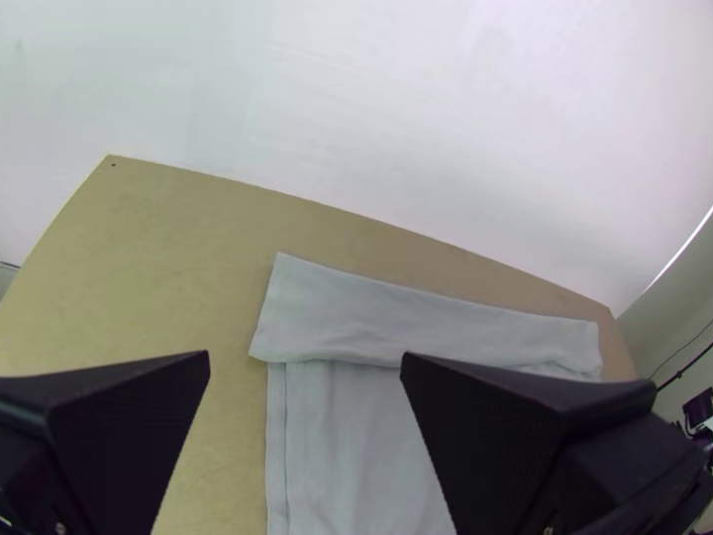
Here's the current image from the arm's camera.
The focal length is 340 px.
How far apart, point to point, are the surface at x=539, y=57 and the surface at x=169, y=399? (Unit: inches) Reply in plain English.

The distance of the surface at x=539, y=57 from the surface at x=169, y=399 is about 21.8in.

Is the surface at x=255, y=478 at a shallower depth than the surface at x=581, y=336? (Y/N)

Y

Tell me how far into the scene the surface at x=539, y=57 sits, measured from the camera. (Unit: inches) Reply in plain English.

The camera is separated from the surface at x=539, y=57 by 14.8in.

I'm trying to figure out how much farther back the surface at x=161, y=57 is than the surface at x=169, y=399. Any idea? (Unit: inches) Reply in plain English.

The depth gap between the surface at x=169, y=399 and the farther surface at x=161, y=57 is 10.1in.

At what distance from the camera does the surface at x=190, y=318 appear? (Unit: inches) Reply in plain English.

In this image, the depth of the surface at x=190, y=318 is roughly 12.0in.

Depth reading at the surface at x=282, y=335? (Unit: inches) Reply in plain English.

From the viewpoint of this photo, the surface at x=282, y=335 is 13.3in away.

Kindly provide the distance between the surface at x=190, y=318 and the surface at x=282, y=335. (Unit: inches) Reply in plain English.

The distance separating the surface at x=190, y=318 and the surface at x=282, y=335 is roughly 3.7in.

